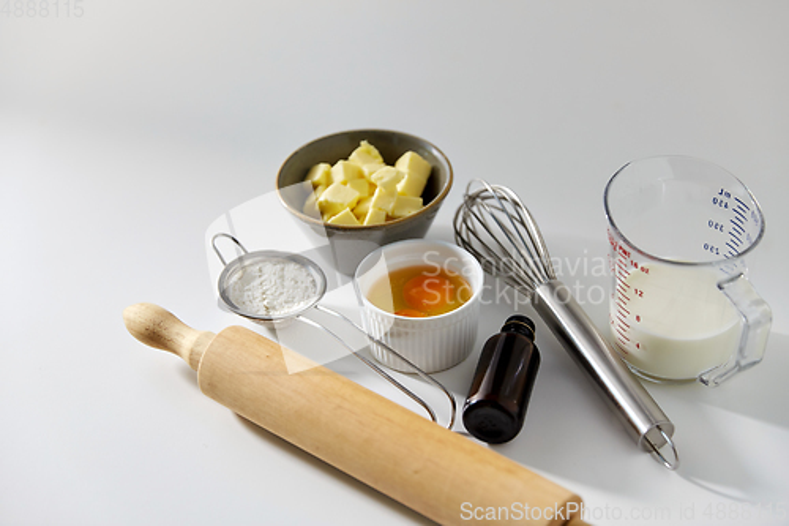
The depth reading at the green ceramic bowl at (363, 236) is 30.9 in.
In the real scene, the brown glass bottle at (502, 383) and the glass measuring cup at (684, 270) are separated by 5.4 in, point to point.
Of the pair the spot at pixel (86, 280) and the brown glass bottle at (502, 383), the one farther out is the spot at pixel (86, 280).
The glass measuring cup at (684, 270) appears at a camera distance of 27.4 in.
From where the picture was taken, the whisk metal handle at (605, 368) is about 27.9 in away.
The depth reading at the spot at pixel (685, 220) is 30.2 in.
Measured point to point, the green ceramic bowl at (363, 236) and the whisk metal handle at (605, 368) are 7.7 in apart.
